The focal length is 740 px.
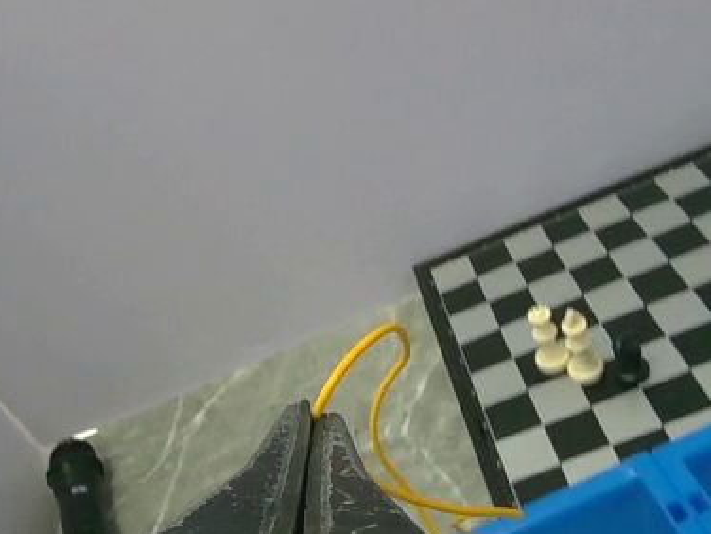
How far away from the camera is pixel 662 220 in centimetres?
62.6

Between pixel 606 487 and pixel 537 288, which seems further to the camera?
pixel 537 288

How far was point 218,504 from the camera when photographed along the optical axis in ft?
0.300

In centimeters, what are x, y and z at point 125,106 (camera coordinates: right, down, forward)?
(-17.5, -12.1, 57.4)

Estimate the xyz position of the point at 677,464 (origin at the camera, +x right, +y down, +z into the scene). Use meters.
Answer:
(0.160, 0.098, 0.361)

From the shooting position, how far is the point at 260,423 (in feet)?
2.162

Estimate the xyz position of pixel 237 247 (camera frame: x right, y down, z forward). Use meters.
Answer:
(-0.105, -0.017, 0.661)

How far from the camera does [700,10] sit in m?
0.608

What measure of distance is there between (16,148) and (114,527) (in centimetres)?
32.5

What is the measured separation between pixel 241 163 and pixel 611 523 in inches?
15.64

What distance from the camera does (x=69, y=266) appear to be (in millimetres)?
643

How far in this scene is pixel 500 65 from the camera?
0.607 m

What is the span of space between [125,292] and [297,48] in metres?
0.267

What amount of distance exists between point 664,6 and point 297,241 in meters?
0.352

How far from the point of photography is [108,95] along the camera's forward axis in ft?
1.857

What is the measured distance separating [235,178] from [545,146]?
269 mm

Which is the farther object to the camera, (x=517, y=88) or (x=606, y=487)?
(x=517, y=88)

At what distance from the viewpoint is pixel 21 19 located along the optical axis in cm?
52.6

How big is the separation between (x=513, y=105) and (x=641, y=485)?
0.360 meters

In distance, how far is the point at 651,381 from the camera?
51.1cm

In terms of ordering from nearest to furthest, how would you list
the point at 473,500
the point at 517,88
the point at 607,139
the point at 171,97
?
1. the point at 473,500
2. the point at 171,97
3. the point at 517,88
4. the point at 607,139

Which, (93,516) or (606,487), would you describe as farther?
(93,516)

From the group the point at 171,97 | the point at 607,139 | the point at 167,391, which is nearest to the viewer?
the point at 171,97
